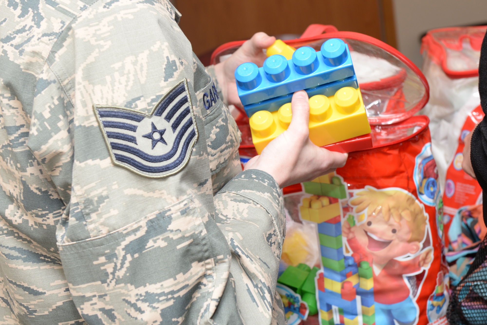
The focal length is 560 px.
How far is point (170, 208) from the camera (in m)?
0.456
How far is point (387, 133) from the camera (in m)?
0.732
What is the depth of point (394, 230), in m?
0.690
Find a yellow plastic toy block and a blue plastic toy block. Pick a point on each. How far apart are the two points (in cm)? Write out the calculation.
Yellow plastic toy block: pixel (321, 120), depth ≈ 62.1 cm
Blue plastic toy block: pixel (294, 72), depth ≈ 61.8 cm
Offset across the image ≈ 6.1 cm
Depth offset = 62.1 - 61.8 = 0.3 cm
Straight-line distance = √(offset across the image² + depth offset²) = √(6.1² + 0.3²) = 6.1 cm
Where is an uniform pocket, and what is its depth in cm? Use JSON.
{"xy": [142, 268], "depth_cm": 45.6}
